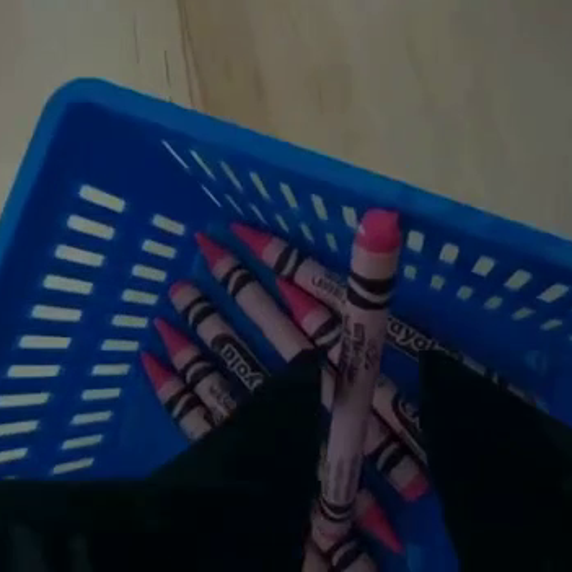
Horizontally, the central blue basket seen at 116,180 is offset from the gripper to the left.
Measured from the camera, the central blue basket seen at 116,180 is 11.8 cm away.
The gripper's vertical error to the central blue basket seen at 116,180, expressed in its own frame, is 3.7 cm up.
